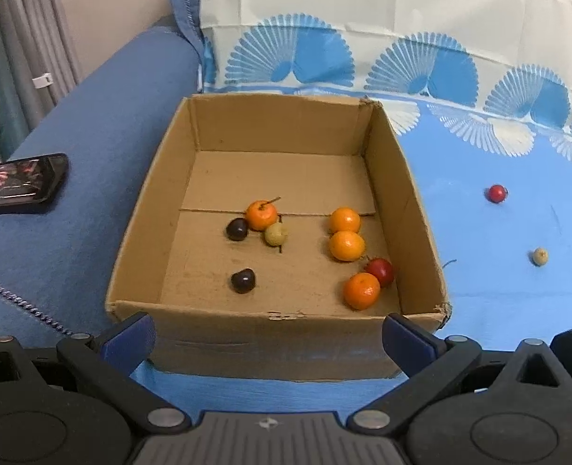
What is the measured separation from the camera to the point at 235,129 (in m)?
0.515

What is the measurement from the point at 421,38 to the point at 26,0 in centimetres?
97.1

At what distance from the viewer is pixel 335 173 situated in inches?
20.40

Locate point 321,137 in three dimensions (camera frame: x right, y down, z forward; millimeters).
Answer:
(55, -145, 523)

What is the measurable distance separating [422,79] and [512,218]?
365 millimetres

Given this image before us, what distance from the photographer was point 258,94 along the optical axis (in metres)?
0.473

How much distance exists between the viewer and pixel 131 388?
0.067 m

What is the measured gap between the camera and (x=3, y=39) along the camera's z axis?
51.7 centimetres

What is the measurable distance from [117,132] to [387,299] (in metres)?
0.392

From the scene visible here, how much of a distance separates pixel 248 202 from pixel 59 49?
2.718 ft

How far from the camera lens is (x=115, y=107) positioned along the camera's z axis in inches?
16.85

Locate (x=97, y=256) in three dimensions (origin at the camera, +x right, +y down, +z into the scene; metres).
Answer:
(-0.196, 0.025, 0.327)

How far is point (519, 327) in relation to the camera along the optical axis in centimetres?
37.4

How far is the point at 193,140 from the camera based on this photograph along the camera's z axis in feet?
1.703

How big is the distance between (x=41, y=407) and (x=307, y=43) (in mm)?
736

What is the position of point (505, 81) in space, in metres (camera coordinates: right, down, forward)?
(0.519, -0.351, 0.646)

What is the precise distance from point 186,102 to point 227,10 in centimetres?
29.7

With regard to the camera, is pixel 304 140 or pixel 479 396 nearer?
pixel 479 396

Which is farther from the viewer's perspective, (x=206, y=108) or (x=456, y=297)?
(x=206, y=108)

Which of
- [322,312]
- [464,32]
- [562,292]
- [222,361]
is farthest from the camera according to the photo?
[464,32]

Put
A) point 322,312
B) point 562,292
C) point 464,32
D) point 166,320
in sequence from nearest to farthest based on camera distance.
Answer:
point 166,320 < point 322,312 < point 562,292 < point 464,32

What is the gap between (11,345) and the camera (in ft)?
0.240

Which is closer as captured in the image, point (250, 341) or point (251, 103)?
point (250, 341)
